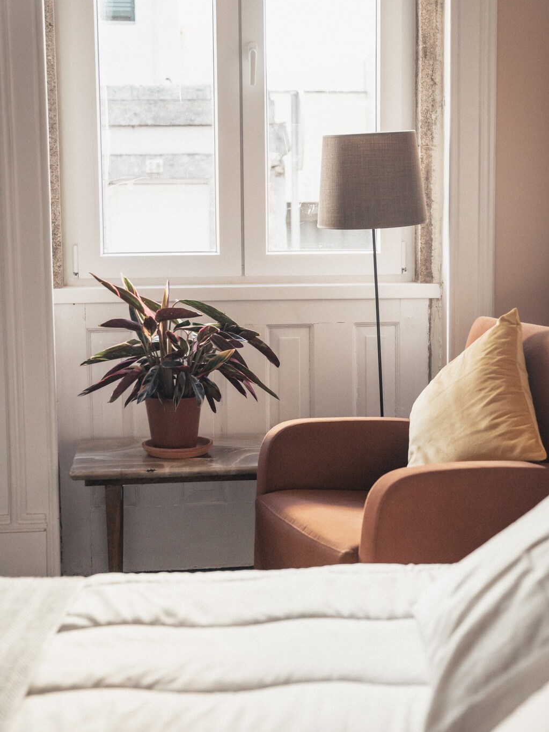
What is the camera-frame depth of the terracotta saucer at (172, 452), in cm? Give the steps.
Edge pixels: (143, 448), (212, 443)
Actual size parallel to the image plane ≈ 21.9 cm
Size in pixels = √((212 − 143)² + (448 − 443)²) = 69 px
Focal length ≈ 830 px
Depth = focal length × actual size ÷ size in pixels = 830 × 21.9 ÷ 69 = 263.4 cm
